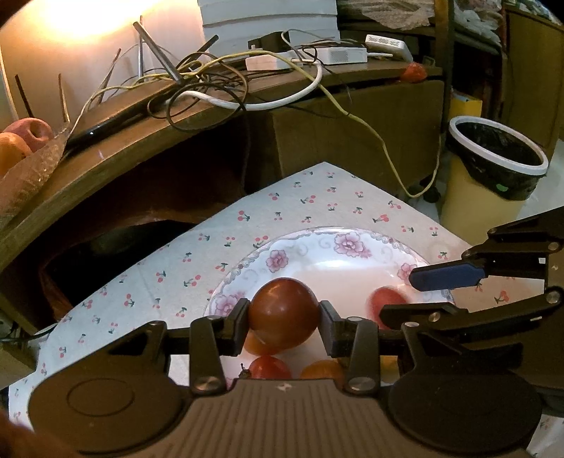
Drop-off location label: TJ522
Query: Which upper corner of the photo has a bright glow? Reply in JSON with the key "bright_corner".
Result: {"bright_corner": "upper left"}
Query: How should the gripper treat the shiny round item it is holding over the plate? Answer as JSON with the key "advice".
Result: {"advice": "Hold it with a light, steady grip so it is not crushed, and lower it gently before letting go."}
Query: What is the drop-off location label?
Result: TJ522
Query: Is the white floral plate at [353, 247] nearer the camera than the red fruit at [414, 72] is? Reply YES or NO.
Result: YES.
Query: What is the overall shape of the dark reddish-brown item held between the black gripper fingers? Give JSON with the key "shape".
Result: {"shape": "round"}
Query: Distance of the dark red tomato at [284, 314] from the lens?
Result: About 129 millimetres.
